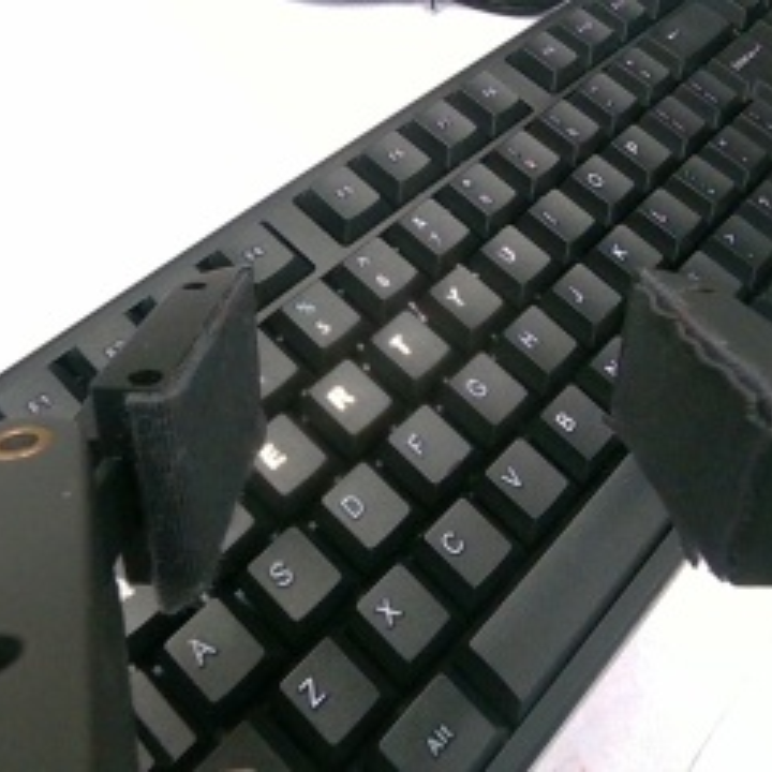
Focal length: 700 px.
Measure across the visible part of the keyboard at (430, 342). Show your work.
Actual size ≈ 12.8 cm
Edges: (316, 171), (625, 634)
Size in the image = √((625 − 316)² + (634 − 171)²) = 557 px
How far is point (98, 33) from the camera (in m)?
0.221
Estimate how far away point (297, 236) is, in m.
0.168
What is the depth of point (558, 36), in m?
0.211
